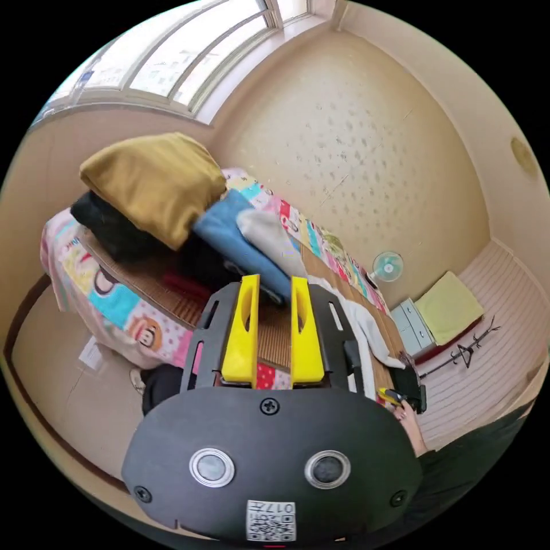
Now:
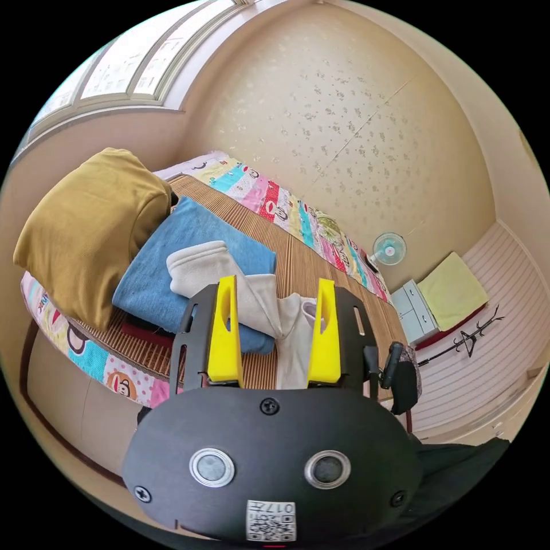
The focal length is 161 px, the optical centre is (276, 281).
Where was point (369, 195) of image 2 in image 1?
[370, 217]
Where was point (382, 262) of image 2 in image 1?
[382, 278]
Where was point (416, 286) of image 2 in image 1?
[413, 304]
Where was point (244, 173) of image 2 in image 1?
[261, 190]
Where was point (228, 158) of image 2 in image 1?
[248, 176]
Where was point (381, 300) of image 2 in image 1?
[381, 312]
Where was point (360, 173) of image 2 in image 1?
[362, 197]
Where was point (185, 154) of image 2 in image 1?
hidden
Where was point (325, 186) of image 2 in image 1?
[331, 208]
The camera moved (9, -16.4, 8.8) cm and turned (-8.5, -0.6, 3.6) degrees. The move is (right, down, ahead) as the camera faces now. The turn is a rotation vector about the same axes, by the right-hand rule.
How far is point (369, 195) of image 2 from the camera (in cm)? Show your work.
Match in image 1: (370, 217)
Lens distortion: too large to triangulate
Depth by eye ≈ 165.5 cm
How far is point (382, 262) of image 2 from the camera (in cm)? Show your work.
Match in image 1: (382, 278)
Lens distortion: too large to triangulate
Depth by eye ≈ 189.6 cm
